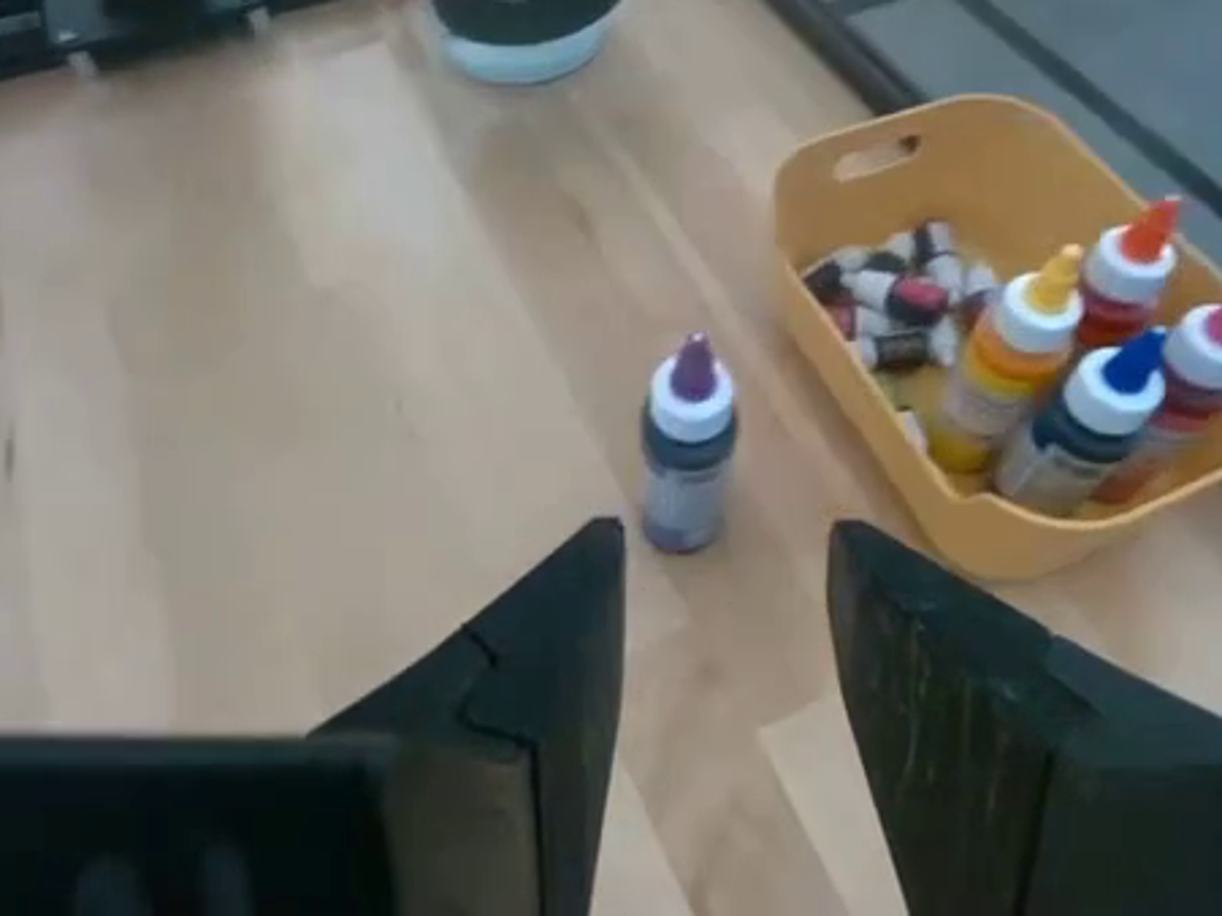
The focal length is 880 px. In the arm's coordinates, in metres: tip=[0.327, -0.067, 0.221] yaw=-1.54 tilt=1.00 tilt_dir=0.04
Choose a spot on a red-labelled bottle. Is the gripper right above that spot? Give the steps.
Red-labelled bottle: at (1215, 350)
Going straight down, the gripper lands at: (681, 891)
Offset right in the image ≈ 0.187 m
Offset up in the image ≈ 0.152 m
Image right, in the arm's axes = (cos(yaw), sin(yaw)) = (cos(-1.54), sin(-1.54)) = (0.031, -1.000)
Image up, in the arm's axes = (-sin(yaw), cos(yaw)) = (1.000, 0.031)
Move = offset right × image right + offset up × image up = 0.187 × (0.031, -1.000) + 0.152 × (1.000, 0.031) = (0.158, -0.182) m
Target = tip + move = (0.327, -0.067) + (0.158, -0.182) = (0.485, -0.249) m
Distance to move = √(0.158² + (-0.182)²) = 0.241 m
Lined up (within 0.02 m)? 0.241 ≥ 0.02, so no
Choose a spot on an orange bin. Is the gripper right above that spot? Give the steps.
Orange bin: at (984, 169)
Going straight down, the gripper lands at: (681, 891)
Offset right in the image ≈ 0.153 m
Offset up in the image ≈ 0.305 m
Image right, in the arm's axes = (cos(yaw), sin(yaw)) = (cos(-1.54), sin(-1.54)) = (0.031, -1.000)
Image up, in the arm's axes = (-sin(yaw), cos(yaw)) = (1.000, 0.031)
Move = offset right × image right + offset up × image up = 0.153 × (0.031, -1.000) + 0.305 × (1.000, 0.031) = (0.310, -0.144) m
Target = tip + move = (0.327, -0.067) + (0.310, -0.144) = (0.637, -0.211) m
Distance to move = √(0.310² + (-0.144)²) = 0.342 m
Lined up (within 0.02 m)? 0.342 ≥ 0.02, so no
